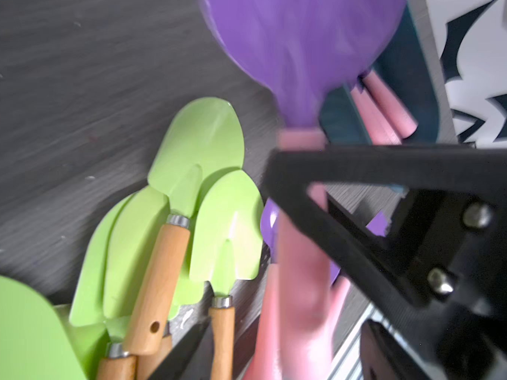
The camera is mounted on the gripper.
Could a parallel gripper set to 0.9 centimetres close around the brown handle at (x=150, y=317)? (Y/N)
N
what is distance of the brown handle at (x=150, y=317) to the camera
16.1 centimetres
